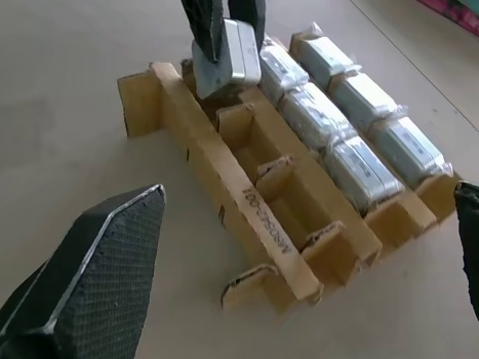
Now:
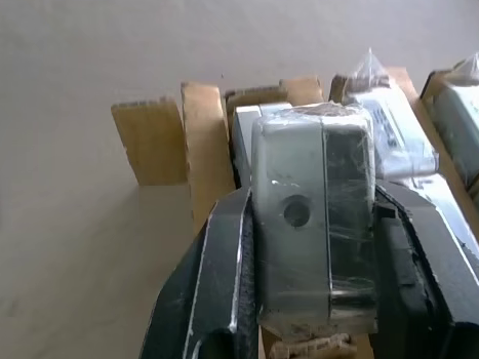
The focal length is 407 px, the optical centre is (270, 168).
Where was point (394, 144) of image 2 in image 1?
[284, 71]
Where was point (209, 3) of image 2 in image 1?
[164, 8]
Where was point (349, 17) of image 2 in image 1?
hidden
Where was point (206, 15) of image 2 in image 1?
[164, 15]
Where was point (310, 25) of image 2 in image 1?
hidden
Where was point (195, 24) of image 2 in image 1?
[157, 20]
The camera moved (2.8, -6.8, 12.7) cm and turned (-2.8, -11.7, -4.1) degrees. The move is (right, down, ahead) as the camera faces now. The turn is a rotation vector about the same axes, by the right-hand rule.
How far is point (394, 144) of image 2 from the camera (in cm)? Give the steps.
Match in image 1: (284, 71)
Lens distortion: small
With the camera's turn undone = (284, 71) rotated by (2.8, 11.7, 4.1) degrees = (378, 51)
Disparity in y = 51 - 144 = -93 px
Pixels from centre = 51 - 168 = -117 px
Depth = (focal length * move down - pixels from centre * move ahead) / disparity = (407 * (-6.8) - (-117) * 12.7) / (-93) = (-2767.6 - (-1485.9)) / (-93) = -1281.7 / (-93) = 13.8 cm
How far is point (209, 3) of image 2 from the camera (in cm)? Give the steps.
Match in image 1: (164, 8)
Lens distortion: small
With the camera's turn undone = (164, 8) rotated by (2.8, 11.7, 4.1) degrees = (260, -15)
Disparity in x = 260 - 209 = 51 px
Pixels from centre = 260 - 270 = -10 px
Depth = (focal length * move right - pixels from centre * move ahead) / disparity = (407 * 2.8 - (-10) * 12.7) / 51 = (1139.6 - (-127)) / 51 = 1266.6 / 51 = 24.8 cm
